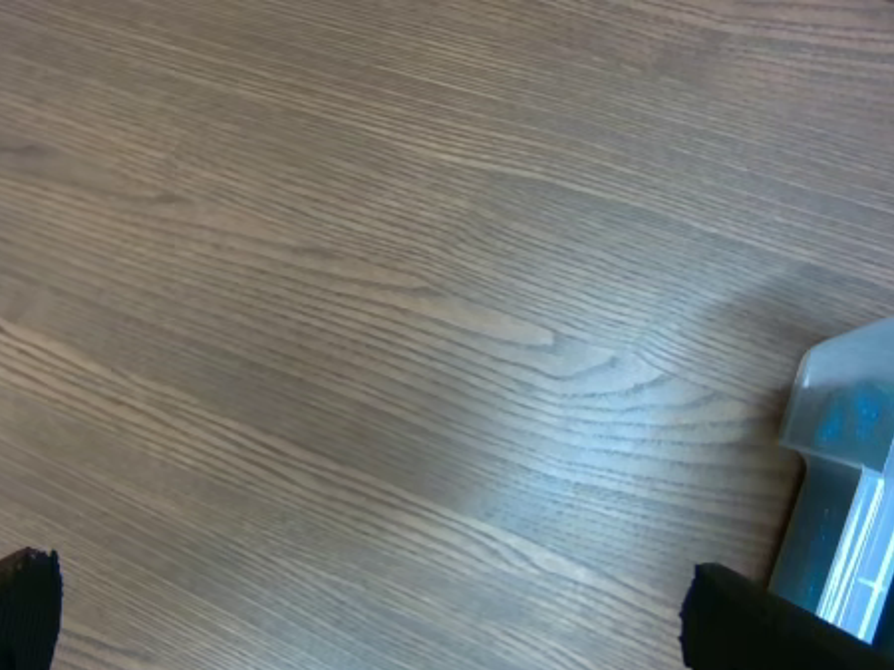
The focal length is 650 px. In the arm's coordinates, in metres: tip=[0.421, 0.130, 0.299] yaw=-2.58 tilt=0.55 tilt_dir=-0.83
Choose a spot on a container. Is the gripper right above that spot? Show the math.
Container: pixel (893, 398)
Going straight down, the gripper lands at: (422, 459)
Gap right in the picture ≈ 0.200 m
Gap up in the picture ≈ 0.035 m
Picture right, in the arm's axes = (cos(yaw), sin(yaw)) = (cos(-2.58), sin(-2.58)) = (-0.846, -0.533)
Picture up, in the arm's axes = (-sin(yaw), cos(yaw)) = (0.533, -0.846)
Move = gap right * picture right + gap up * picture up = 0.200 * (-0.846, -0.533) + 0.035 * (0.533, -0.846) = (-0.151, -0.136) m
Goal = tip + move = (0.421, 0.130) + (-0.151, -0.136) = (0.270, -0.006) m
Length of the move = sqrt((-0.151)^2 + (-0.136)^2) = 0.203 m
Lined up (within 0.02 m)? 0.203 >= 0.02, so no
